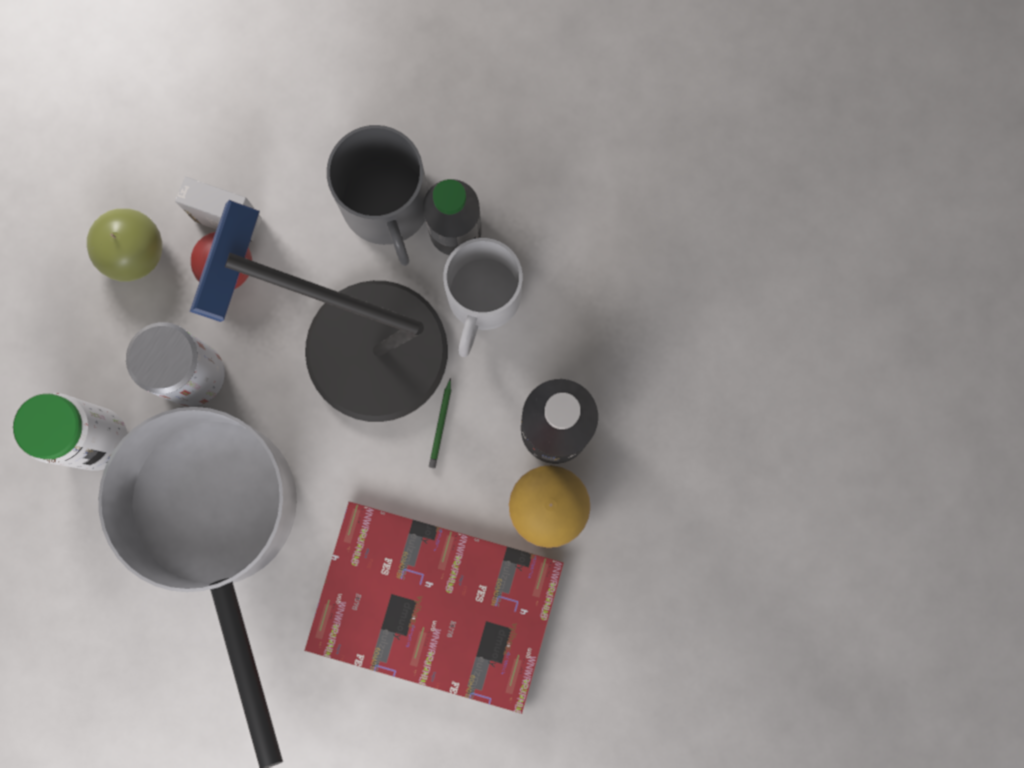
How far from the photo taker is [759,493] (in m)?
1.30

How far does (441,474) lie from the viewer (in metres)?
1.30

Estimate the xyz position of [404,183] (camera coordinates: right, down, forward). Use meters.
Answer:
(-0.109, -0.204, 1.337)

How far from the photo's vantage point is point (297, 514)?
130.0 cm

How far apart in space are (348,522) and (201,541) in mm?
149

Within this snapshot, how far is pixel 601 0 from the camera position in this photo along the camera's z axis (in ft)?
4.48

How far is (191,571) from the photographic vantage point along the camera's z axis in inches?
50.77

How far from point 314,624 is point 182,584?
0.429ft

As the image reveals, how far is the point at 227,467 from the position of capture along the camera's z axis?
4.271 feet

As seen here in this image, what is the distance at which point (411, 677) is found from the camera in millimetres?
1261

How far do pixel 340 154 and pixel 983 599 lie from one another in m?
0.76

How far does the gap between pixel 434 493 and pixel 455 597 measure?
0.11m

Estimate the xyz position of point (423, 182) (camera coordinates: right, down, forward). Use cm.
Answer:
(-8.4, -19.1, 124.5)

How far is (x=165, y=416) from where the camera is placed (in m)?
1.23

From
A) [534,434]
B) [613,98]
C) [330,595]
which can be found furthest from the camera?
[613,98]

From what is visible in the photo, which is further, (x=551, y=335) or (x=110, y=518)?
(x=551, y=335)
